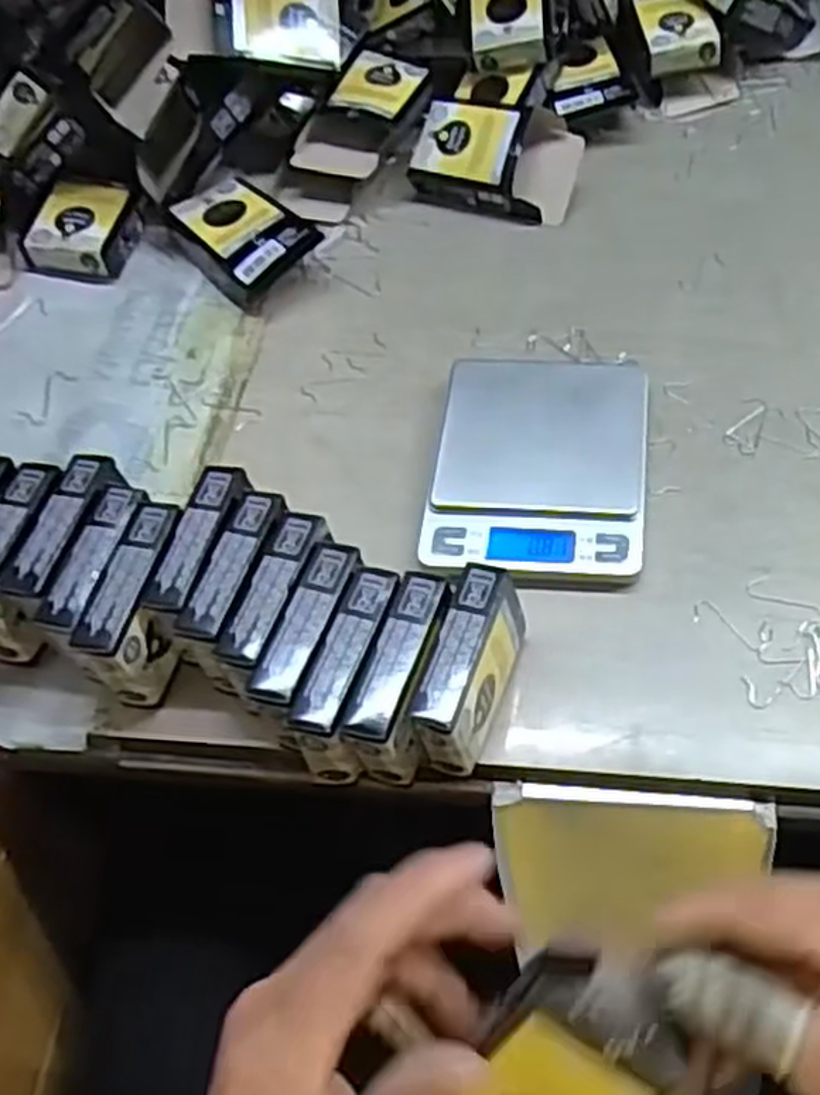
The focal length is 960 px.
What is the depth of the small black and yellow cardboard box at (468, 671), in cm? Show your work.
Edge pixels: (504, 571), (432, 767)
Real size ≈ 8.6 cm
Apparent size = √((504 − 432)² + (767 − 571)²) = 209 px
Depth = focal length × real size ÷ apparent size = 960 × 8.6 ÷ 209 = 39.5 cm
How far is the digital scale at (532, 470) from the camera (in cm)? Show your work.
Edge pixels: (432, 472), (646, 470)
Real size ≈ 10.5 cm
Apparent size = √((646 − 432)² + (472 − 470)²) = 214 px
Depth = focal length × real size ÷ apparent size = 960 × 10.5 ÷ 214 = 47.1 cm
